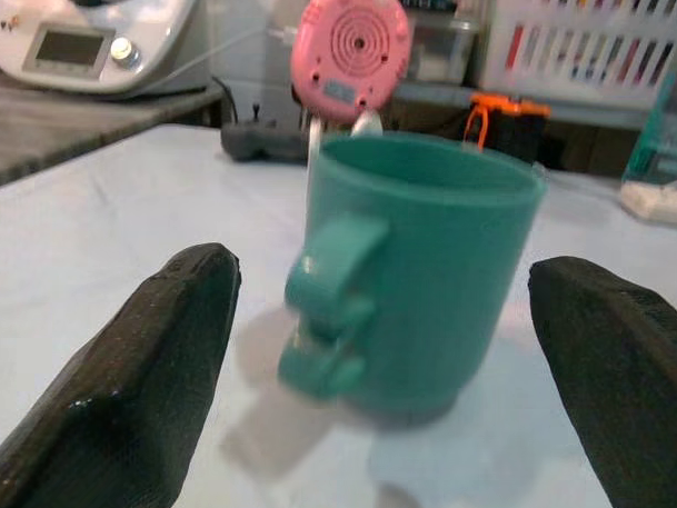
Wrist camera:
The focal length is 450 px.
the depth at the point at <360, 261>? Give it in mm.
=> 125 millimetres.
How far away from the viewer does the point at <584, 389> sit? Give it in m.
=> 0.080 metres.
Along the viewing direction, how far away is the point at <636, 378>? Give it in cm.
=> 6.7 centimetres.
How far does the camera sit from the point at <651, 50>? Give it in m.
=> 0.520 metres.
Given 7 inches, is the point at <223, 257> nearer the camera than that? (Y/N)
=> Y.
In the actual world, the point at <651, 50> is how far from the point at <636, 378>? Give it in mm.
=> 616 millimetres.
